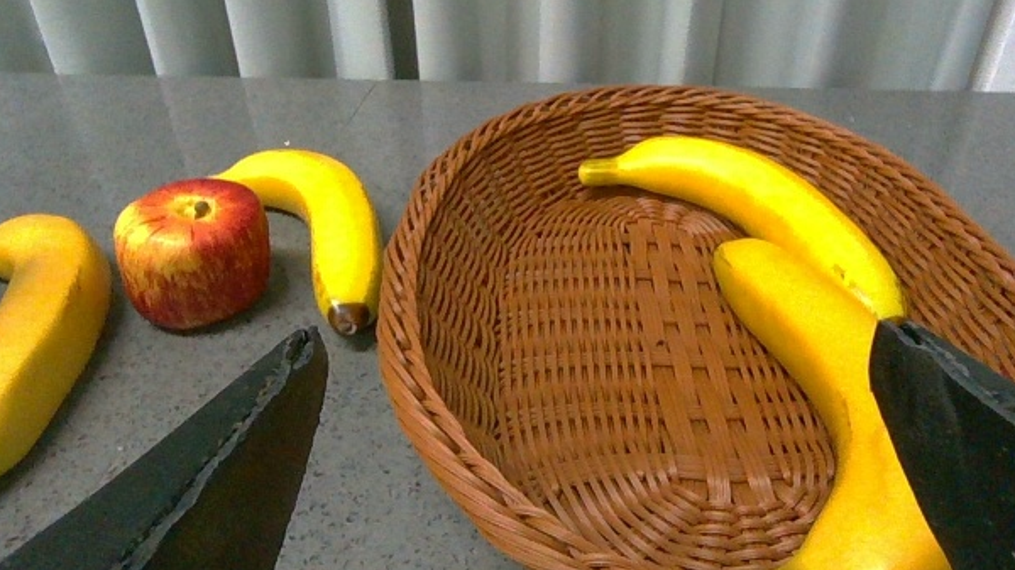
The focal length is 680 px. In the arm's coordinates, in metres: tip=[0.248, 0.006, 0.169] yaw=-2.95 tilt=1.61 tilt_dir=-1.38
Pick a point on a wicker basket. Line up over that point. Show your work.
Wicker basket: pixel (581, 389)
Where the gripper would land: below the image
Gap right in the image: about 0.012 m
Gap up in the image: about 0.135 m
Image right, in the arm's axes = (cos(yaw), sin(yaw)) = (cos(-2.95), sin(-2.95)) = (-0.982, -0.190)
Image up, in the arm's axes = (-sin(yaw), cos(yaw)) = (0.190, -0.982)
Move = gap right * image right + gap up * image up = 0.012 * (-0.982, -0.190) + 0.135 * (0.190, -0.982) = (0.014, -0.135) m
Target = tip + move = (0.248, 0.006) + (0.014, -0.135) = (0.262, -0.129) m
Distance to move = sqrt(0.014^2 + (-0.135)^2) = 0.136 m
Already lined up (within 0.02 m)? 0.136 >= 0.02, so no
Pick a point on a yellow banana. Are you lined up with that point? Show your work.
Yellow banana: pixel (750, 190)
Where the gripper would land: below the image
Gap right in the image: about 0.113 m
Gap up in the image: about 0.250 m
Image right, in the arm's axes = (cos(yaw), sin(yaw)) = (cos(-2.95), sin(-2.95)) = (-0.982, -0.190)
Image up, in the arm's axes = (-sin(yaw), cos(yaw)) = (0.190, -0.982)
Move = gap right * image right + gap up * image up = 0.113 * (-0.982, -0.190) + 0.250 * (0.190, -0.982) = (-0.063, -0.267) m
Target = tip + move = (0.248, 0.006) + (-0.063, -0.267) = (0.185, -0.261) m
Distance to move = sqrt((-0.063)^2 + (-0.267)^2) = 0.274 m
Lined up (within 0.02 m)? 0.274 >= 0.02, so no
